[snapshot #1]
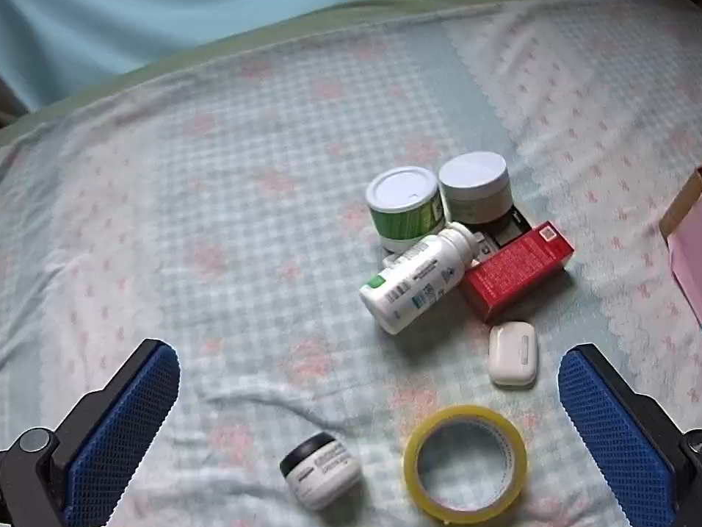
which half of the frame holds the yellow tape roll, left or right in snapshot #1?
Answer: right
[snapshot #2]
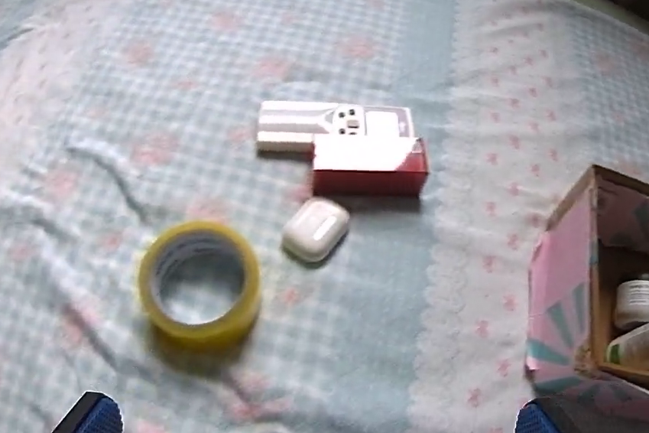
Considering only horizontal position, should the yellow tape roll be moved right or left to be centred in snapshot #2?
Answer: right
